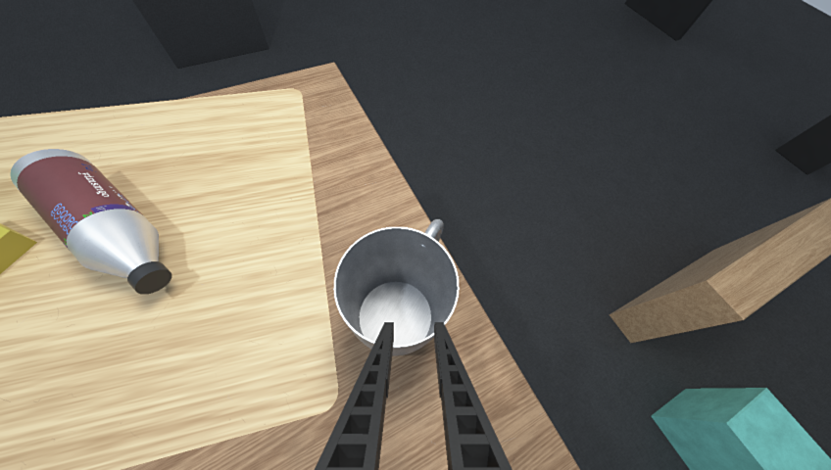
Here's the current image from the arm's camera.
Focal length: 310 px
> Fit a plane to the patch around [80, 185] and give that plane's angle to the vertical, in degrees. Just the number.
60
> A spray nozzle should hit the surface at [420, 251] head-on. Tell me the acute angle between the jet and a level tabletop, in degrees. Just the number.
1
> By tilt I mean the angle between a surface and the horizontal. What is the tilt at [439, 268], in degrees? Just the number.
89
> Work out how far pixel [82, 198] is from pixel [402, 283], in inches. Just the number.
12.7
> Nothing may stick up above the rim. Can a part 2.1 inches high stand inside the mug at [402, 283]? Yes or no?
yes
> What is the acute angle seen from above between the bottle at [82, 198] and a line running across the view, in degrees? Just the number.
39
